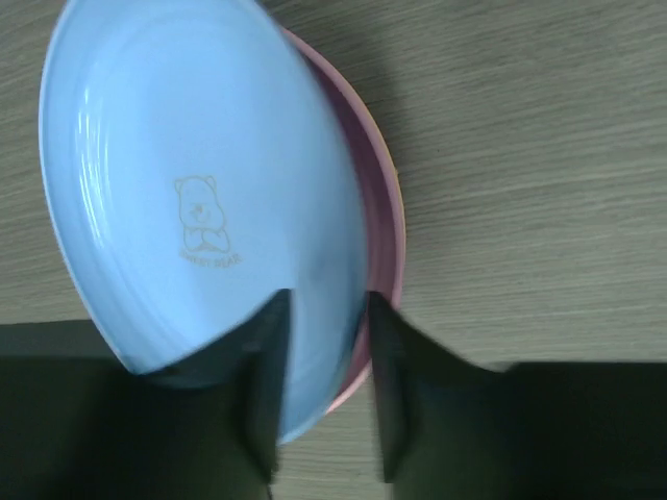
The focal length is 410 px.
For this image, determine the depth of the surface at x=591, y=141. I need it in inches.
about 7.0 in
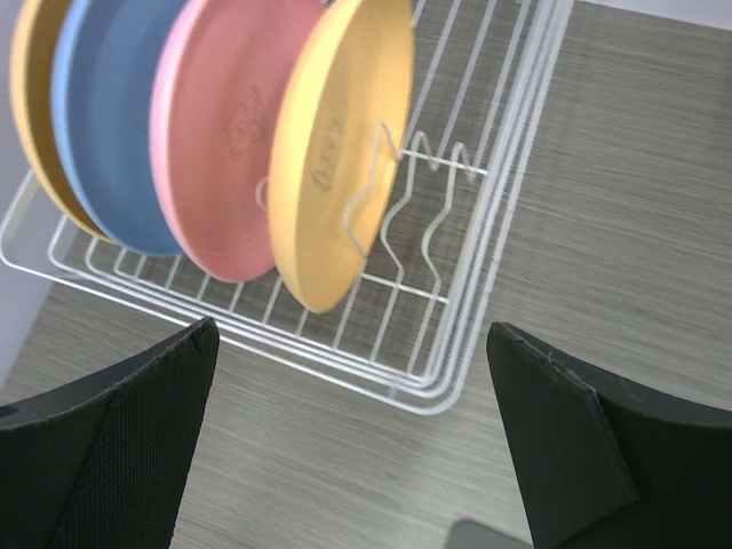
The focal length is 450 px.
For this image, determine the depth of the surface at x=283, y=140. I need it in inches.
about 7.6 in
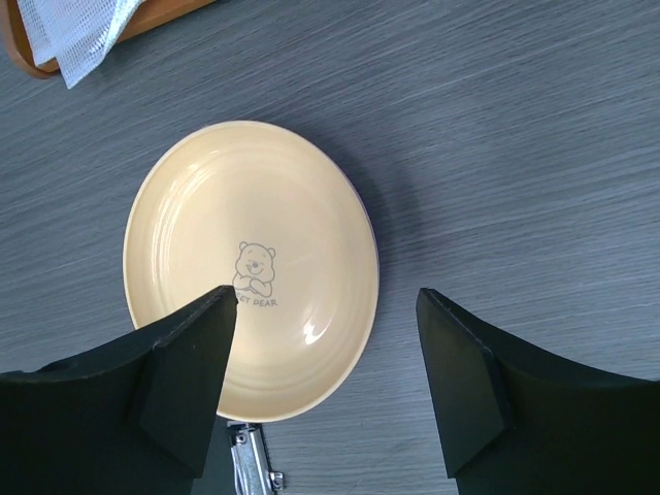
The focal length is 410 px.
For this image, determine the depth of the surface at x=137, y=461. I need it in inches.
about 3.0 in
